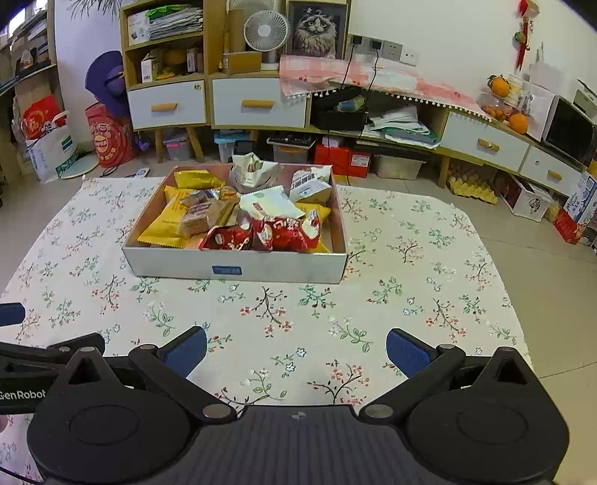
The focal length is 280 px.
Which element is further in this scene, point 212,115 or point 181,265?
point 212,115

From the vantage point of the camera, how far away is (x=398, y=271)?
1.076 ft

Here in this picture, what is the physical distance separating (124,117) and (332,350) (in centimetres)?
136.3

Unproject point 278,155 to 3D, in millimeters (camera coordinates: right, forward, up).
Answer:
(-88, 1095, 452)

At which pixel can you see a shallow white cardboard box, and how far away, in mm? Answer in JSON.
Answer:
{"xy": [178, 263], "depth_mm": 278}

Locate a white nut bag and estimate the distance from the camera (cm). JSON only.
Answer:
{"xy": [251, 171], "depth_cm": 36.5}

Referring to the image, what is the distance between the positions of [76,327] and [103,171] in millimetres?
1251

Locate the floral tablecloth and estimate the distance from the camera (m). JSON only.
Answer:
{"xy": [410, 279], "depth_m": 0.319}

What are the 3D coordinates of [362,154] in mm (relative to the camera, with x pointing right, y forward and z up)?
(251, 1029, 436)

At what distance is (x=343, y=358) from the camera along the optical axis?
24.5 centimetres

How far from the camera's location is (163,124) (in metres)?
0.944

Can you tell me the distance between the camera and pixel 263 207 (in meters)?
0.324

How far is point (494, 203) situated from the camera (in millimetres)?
1100

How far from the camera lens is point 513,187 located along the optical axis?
1057mm

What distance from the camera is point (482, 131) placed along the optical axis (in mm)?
862

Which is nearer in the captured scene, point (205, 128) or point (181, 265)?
point (181, 265)

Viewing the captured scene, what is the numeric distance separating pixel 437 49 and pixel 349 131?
0.643 meters

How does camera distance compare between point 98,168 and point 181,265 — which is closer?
point 181,265

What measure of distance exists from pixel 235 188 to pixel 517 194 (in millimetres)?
1361

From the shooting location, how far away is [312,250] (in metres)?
0.281
